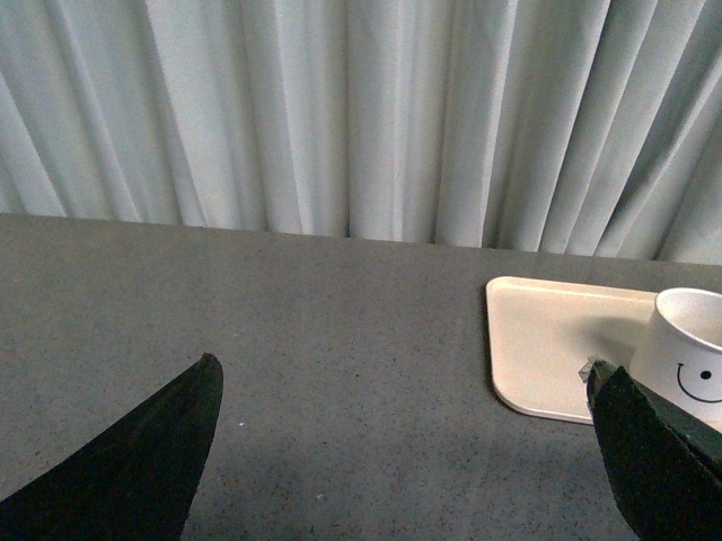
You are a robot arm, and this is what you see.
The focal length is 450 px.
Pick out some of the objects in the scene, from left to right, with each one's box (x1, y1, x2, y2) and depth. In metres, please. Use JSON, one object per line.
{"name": "white curtain", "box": [0, 0, 722, 264], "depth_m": 0.541}
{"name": "beige tray", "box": [486, 277, 655, 424], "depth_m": 0.493}
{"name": "white mug", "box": [629, 287, 722, 422], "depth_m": 0.345}

